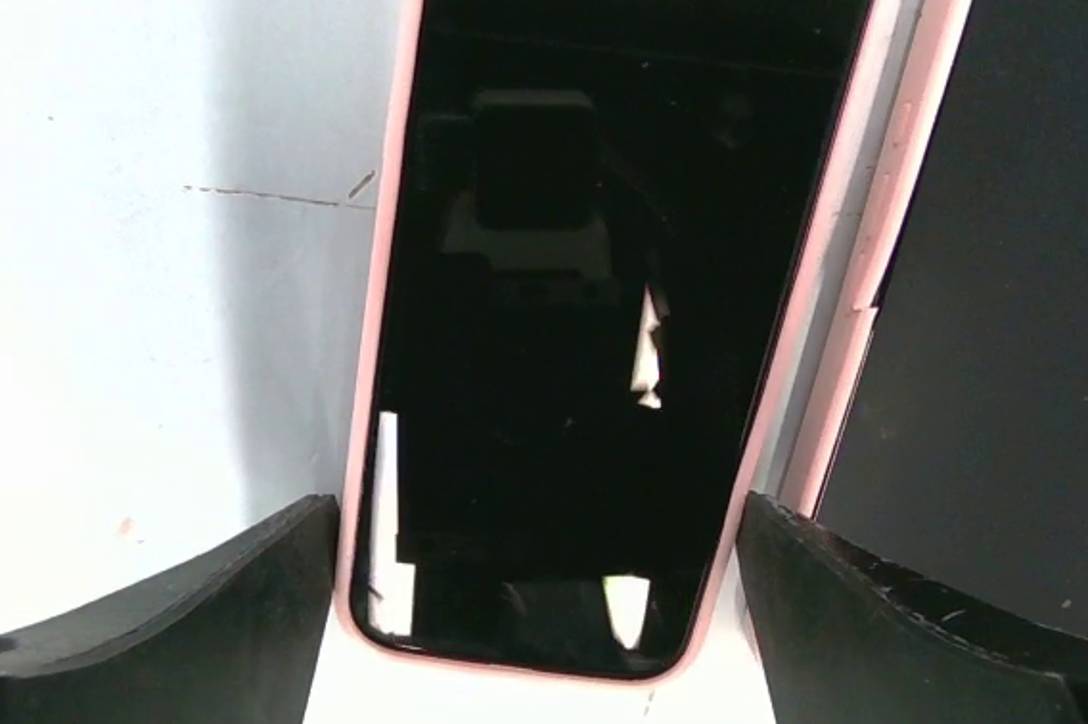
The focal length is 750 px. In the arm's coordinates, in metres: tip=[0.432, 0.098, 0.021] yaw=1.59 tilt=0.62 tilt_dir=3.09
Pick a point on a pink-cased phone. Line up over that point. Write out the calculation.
Pink-cased phone: pixel (866, 71)
Spot straight below the gripper: (535, 508)
Offset right in the picture ≈ 0.055 m
Offset up in the picture ≈ 0.079 m
Picture right, in the arm's axes = (cos(yaw), sin(yaw)) = (cos(1.59), sin(1.59)) = (-0.019, 1.000)
Picture up, in the arm's axes = (-sin(yaw), cos(yaw)) = (-1.000, -0.019)
Move = offset right * picture right + offset up * picture up = 0.055 * (-0.019, 1.000) + 0.079 * (-1.000, -0.019) = (-0.080, 0.053) m
Target = tip + move = (0.432, 0.098) + (-0.080, 0.053) = (0.352, 0.151) m
Length of the move = sqrt((-0.080)^2 + 0.053^2) = 0.096 m
Lined up before moving (within 0.02 m)? 0.096 >= 0.02, so no
